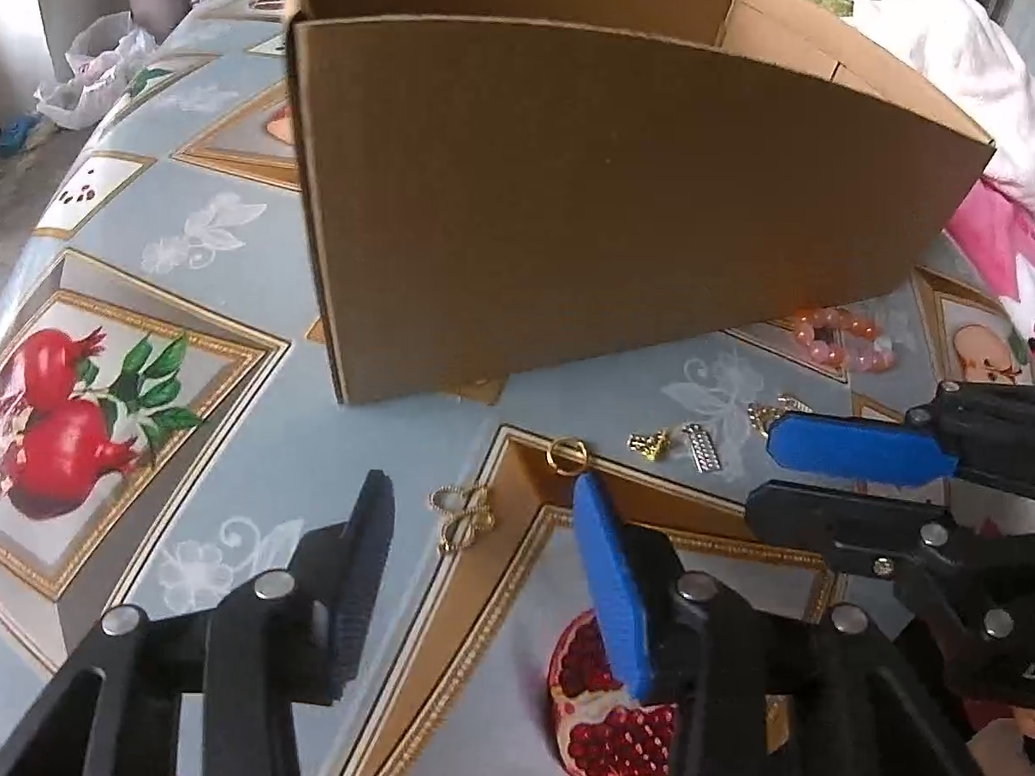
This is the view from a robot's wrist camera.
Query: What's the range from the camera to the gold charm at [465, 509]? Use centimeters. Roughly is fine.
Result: Maybe 14 cm.
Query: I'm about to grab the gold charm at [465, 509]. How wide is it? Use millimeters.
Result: I'd say 14 mm.
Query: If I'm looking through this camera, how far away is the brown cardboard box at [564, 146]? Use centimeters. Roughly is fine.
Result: Close to 10 cm.
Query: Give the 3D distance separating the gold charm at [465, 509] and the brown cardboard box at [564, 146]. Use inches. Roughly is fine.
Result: Looks like 4 in.
